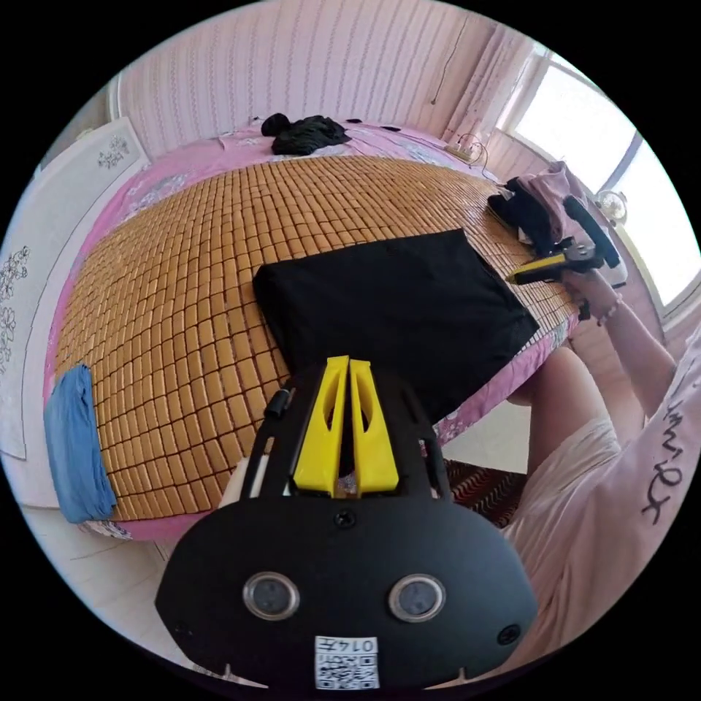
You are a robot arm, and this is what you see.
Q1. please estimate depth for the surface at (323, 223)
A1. 369mm.

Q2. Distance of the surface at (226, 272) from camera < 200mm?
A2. no

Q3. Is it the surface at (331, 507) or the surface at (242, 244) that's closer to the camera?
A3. The surface at (331, 507).

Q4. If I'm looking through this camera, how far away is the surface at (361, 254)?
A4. Its depth is about 343mm.

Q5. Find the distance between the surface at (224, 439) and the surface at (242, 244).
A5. ~339mm

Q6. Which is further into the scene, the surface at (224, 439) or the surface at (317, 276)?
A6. It would be the surface at (317, 276).

